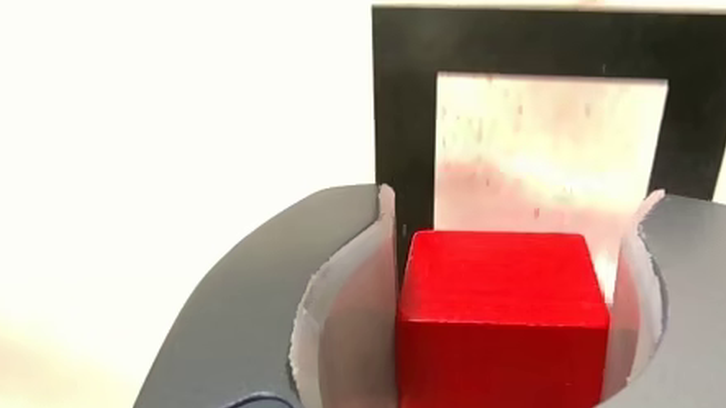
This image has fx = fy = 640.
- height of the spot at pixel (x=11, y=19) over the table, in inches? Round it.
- Around 0 in.
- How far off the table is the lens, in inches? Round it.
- Around 7 in.
